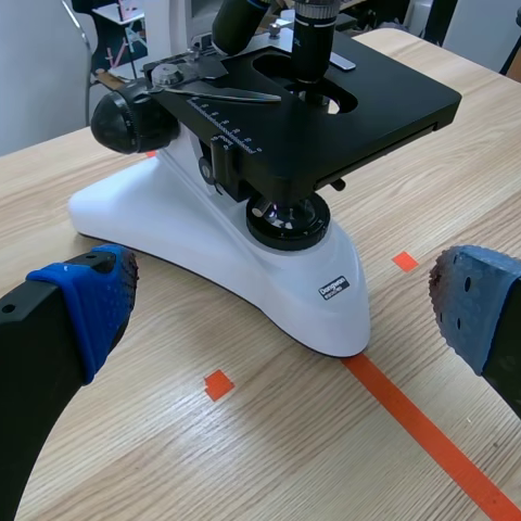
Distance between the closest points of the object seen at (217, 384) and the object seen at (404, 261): 8 inches
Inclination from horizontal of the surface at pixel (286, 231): 28 deg
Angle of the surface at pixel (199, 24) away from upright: 7 deg
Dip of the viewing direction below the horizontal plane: 50 deg
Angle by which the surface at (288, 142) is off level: 1 deg
